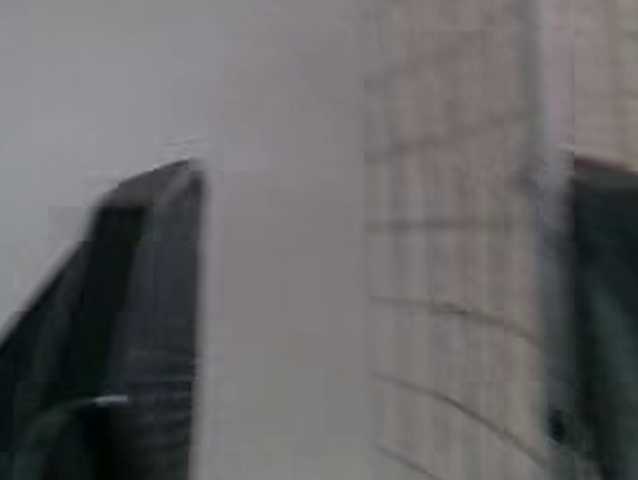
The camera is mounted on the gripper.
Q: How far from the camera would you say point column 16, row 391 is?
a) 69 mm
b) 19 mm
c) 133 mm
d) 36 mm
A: a
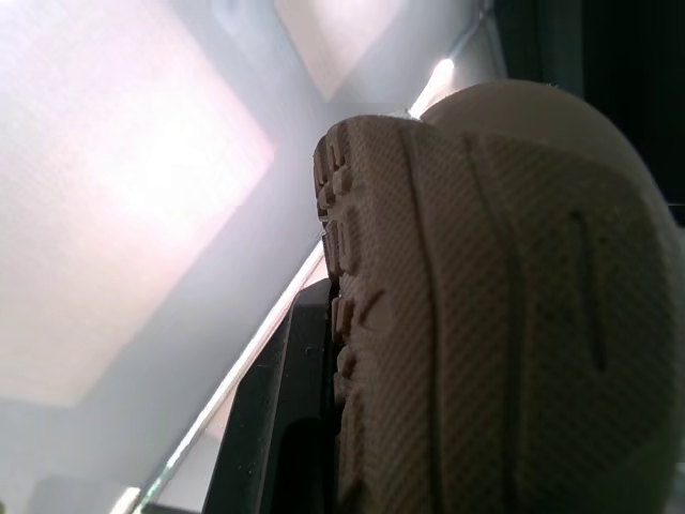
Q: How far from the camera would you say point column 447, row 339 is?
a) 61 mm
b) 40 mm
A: a
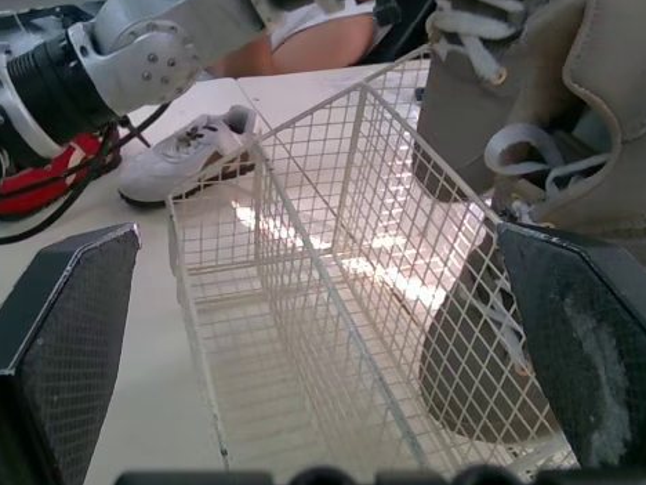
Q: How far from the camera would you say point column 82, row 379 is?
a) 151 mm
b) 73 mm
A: b
